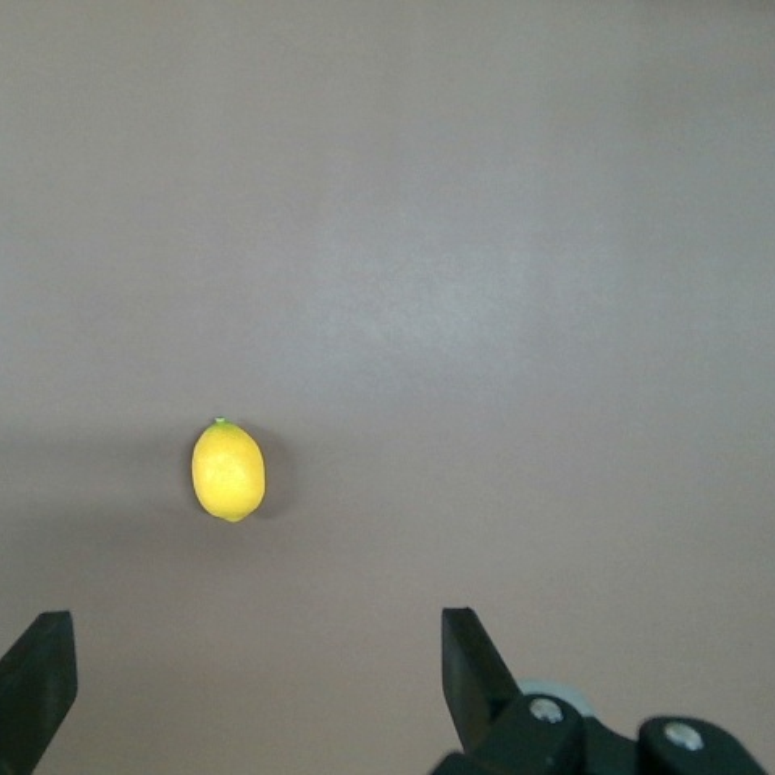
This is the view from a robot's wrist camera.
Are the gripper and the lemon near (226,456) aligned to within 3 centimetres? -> Nope.
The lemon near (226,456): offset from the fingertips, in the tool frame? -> 5.0 centimetres left, then 4.1 centimetres down, then 37.7 centimetres forward.
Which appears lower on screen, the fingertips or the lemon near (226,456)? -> The fingertips.
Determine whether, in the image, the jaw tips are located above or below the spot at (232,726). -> Above.
